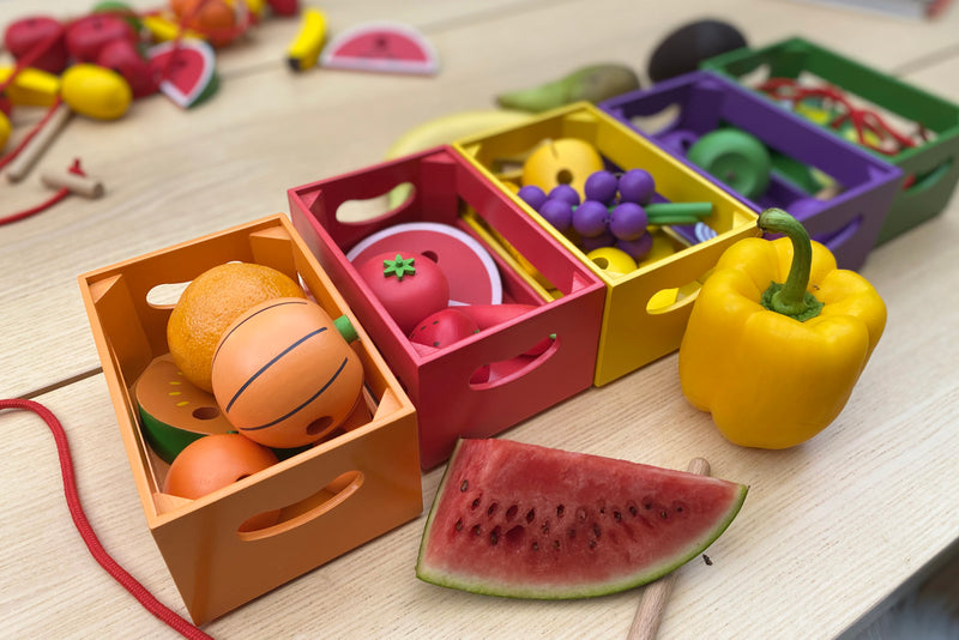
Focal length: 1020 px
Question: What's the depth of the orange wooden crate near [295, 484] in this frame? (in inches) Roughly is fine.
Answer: 15 in

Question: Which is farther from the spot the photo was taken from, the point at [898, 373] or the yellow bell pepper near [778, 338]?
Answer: the point at [898, 373]

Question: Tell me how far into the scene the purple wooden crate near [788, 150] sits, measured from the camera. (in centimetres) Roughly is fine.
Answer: 58 cm

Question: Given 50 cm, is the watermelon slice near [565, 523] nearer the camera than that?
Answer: yes

